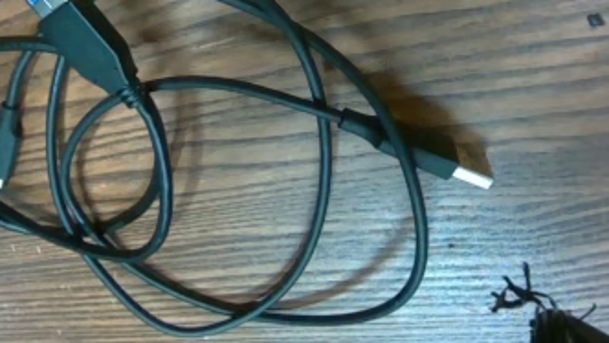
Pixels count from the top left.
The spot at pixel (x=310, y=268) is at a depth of 0.23 m.
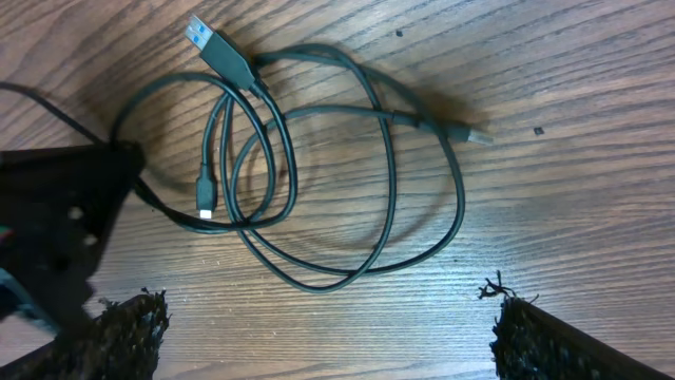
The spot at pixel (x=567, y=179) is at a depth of 0.17 m.
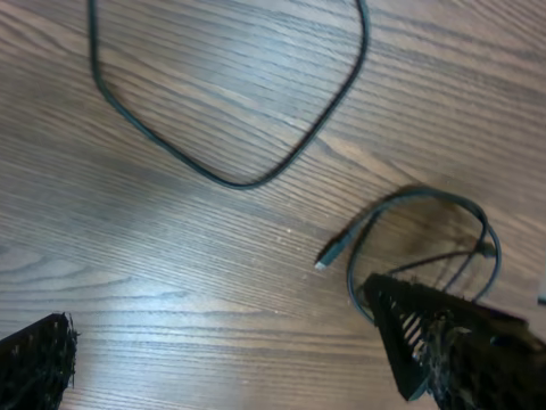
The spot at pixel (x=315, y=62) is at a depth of 0.26 m.
